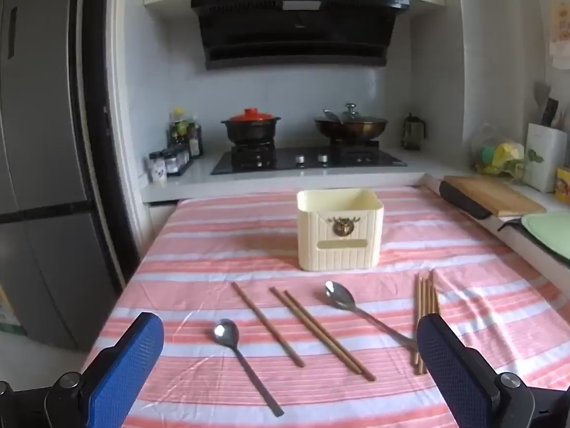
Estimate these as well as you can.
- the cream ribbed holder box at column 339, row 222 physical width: 16 cm
